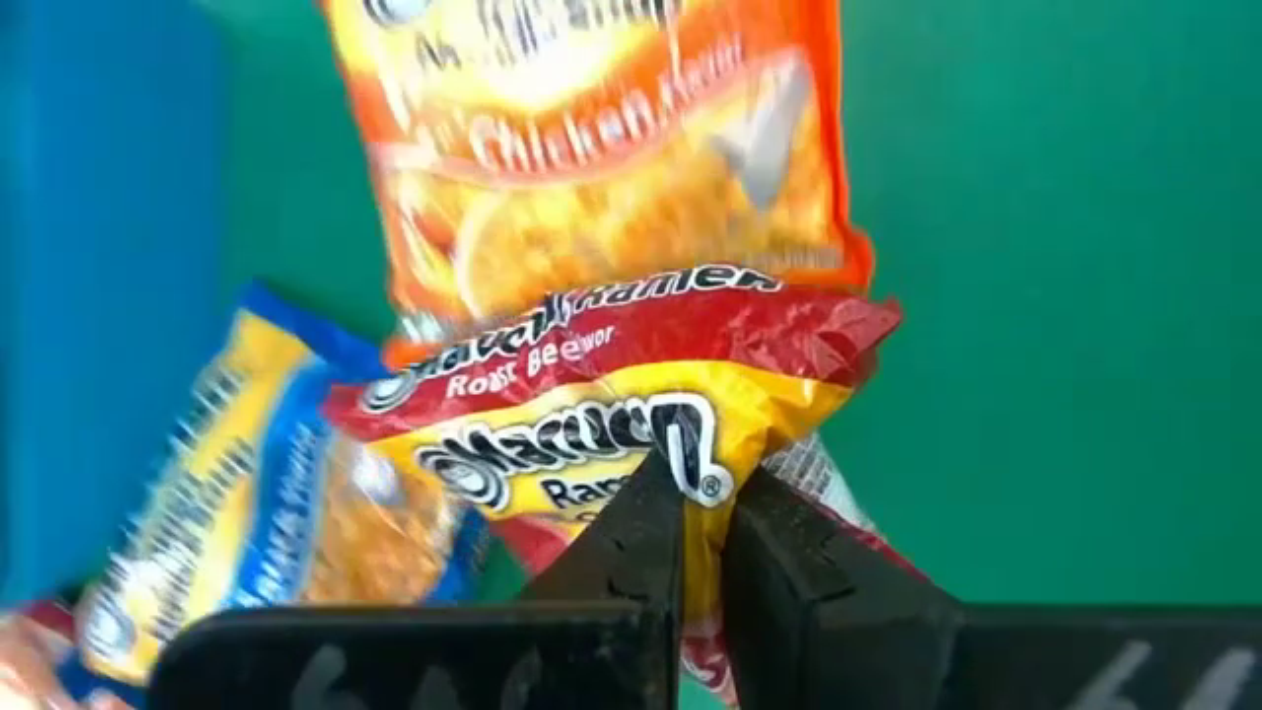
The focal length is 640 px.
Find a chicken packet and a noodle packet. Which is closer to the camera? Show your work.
Chicken packet: pixel (602, 135), depth ≈ 15.4 cm
Noodle packet: pixel (695, 363), depth ≈ 8.9 cm
Compare the depths: 8.9 < 15.4
Closer: noodle packet
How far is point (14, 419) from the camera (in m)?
0.16
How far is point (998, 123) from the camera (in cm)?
18.0
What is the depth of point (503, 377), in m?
0.12
